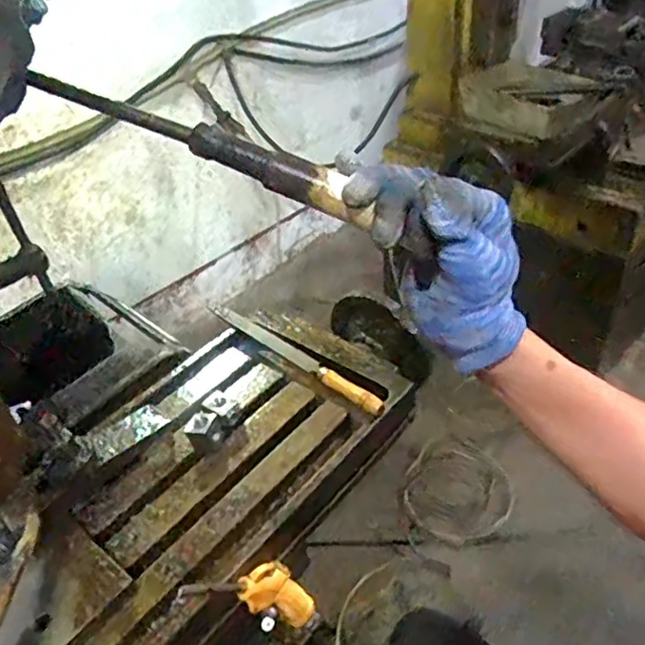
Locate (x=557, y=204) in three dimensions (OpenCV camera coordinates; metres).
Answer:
(0.507, -0.255, 1.302)

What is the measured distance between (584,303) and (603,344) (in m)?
0.143

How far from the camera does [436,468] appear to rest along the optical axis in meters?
1.536

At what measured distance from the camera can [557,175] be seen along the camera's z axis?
1251 mm

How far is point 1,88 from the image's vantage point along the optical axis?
0.297 m

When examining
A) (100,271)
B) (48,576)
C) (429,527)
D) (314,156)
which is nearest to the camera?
(48,576)

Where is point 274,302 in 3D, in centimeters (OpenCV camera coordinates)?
(-19.3, -7.8, 242.6)

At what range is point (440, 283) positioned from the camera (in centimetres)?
33.4

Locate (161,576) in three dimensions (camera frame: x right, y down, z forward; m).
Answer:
(-0.133, 0.211, 0.501)

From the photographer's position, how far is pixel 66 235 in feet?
5.720

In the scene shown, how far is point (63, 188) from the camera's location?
1.653 metres

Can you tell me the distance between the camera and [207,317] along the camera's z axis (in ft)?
7.056

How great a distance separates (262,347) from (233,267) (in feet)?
5.318

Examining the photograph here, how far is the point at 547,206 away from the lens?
131.1cm

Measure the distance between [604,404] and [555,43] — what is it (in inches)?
50.95

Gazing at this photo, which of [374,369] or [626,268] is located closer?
[374,369]

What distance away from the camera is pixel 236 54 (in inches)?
77.82

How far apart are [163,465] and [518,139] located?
96.4 cm

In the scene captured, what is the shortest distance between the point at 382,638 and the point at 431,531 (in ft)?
1.272

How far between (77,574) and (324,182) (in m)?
0.389

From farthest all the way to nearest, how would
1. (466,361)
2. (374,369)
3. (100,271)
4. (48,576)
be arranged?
(100,271), (374,369), (48,576), (466,361)

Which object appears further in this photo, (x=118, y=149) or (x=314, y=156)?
(x=314, y=156)

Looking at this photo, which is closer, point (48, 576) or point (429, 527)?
point (48, 576)
